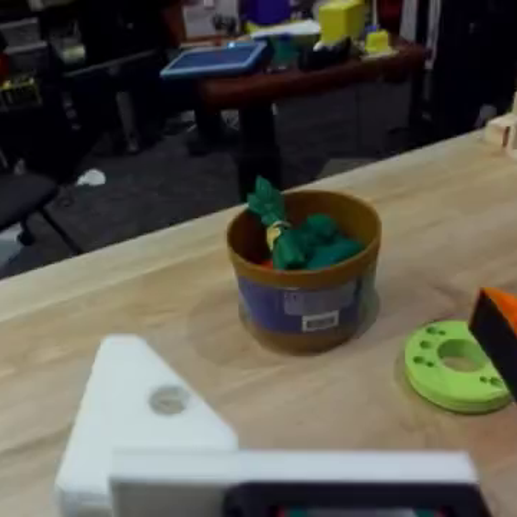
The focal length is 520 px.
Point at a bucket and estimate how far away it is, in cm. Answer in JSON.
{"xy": [303, 306], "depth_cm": 43.5}
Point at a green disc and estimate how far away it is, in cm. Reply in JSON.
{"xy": [454, 375], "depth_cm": 40.8}
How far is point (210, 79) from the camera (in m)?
1.59
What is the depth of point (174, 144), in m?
3.34
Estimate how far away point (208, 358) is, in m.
0.49
